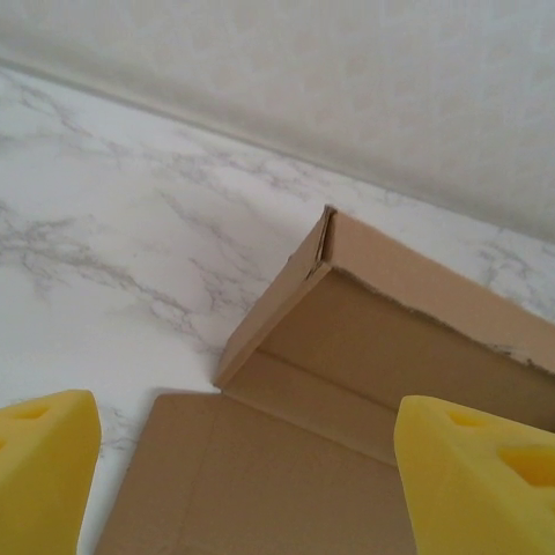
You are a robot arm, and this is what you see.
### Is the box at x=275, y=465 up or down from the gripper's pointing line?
Move down.

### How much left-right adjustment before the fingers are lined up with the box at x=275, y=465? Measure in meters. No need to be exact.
About 0.02 meters to the right.

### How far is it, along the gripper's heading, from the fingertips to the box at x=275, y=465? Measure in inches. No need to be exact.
Something like 6 inches.

